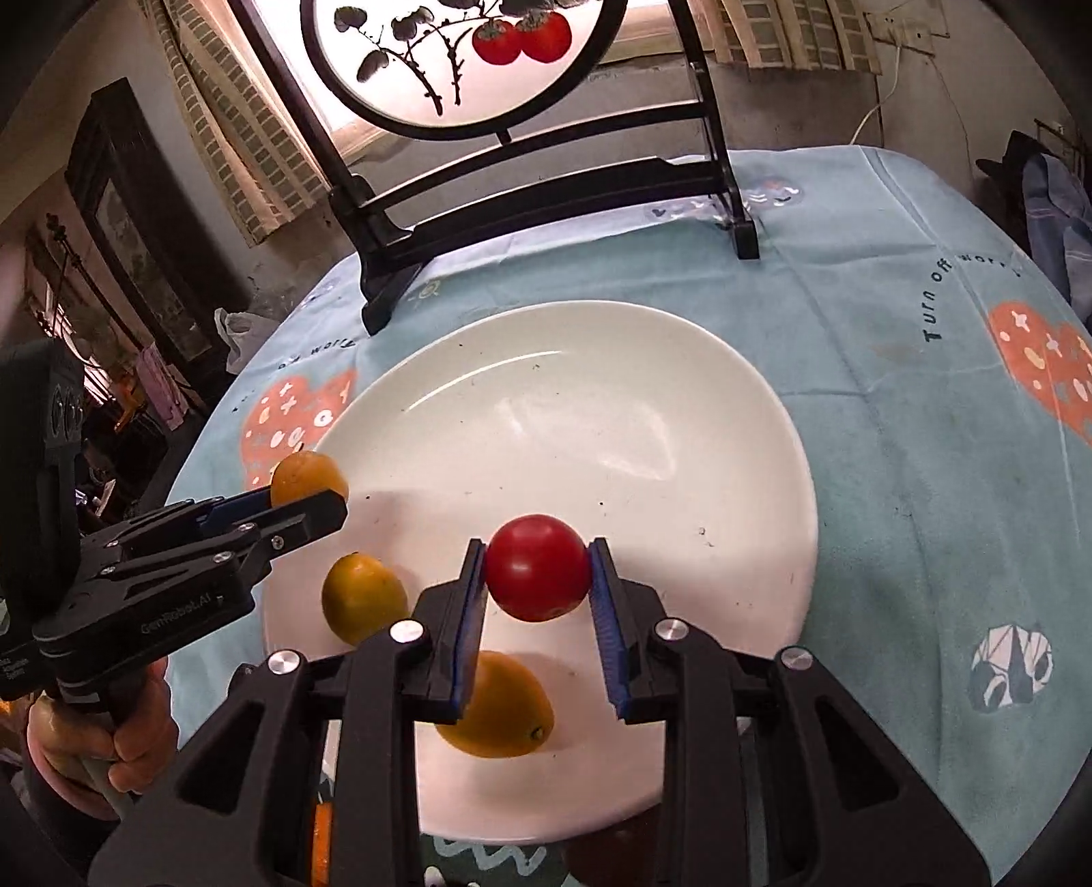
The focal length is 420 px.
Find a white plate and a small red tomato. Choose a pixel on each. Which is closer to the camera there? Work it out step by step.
White plate: at (620, 420), depth ≈ 19.9 cm
Small red tomato: at (536, 559), depth ≈ 10.6 cm
Depths: 10.6 < 19.9
Closer to the camera: small red tomato
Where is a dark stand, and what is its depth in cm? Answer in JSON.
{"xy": [392, 254], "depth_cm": 38.7}
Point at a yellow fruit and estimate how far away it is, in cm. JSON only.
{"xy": [510, 716], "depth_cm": 10.4}
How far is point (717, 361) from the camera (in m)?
0.17
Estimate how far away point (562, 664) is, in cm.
13.9
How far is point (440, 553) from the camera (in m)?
0.19
